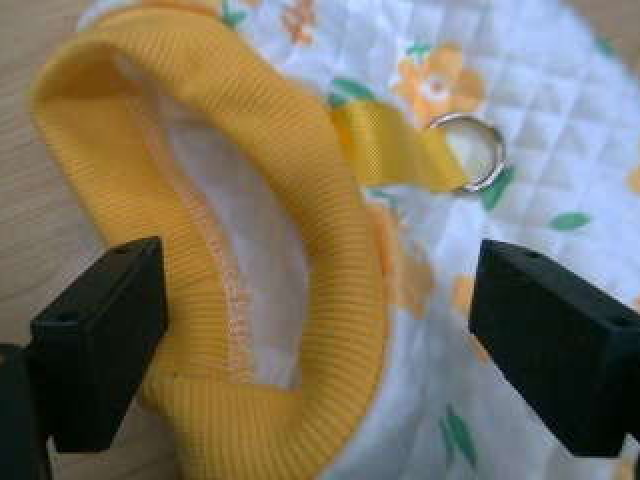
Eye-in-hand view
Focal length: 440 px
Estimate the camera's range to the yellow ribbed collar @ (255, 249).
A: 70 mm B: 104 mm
B

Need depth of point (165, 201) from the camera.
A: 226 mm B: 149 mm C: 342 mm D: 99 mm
D

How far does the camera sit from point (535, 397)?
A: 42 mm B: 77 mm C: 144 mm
B

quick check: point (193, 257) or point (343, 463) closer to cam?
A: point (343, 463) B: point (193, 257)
A

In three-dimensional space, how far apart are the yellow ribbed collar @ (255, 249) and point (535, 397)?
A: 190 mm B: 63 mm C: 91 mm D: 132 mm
B

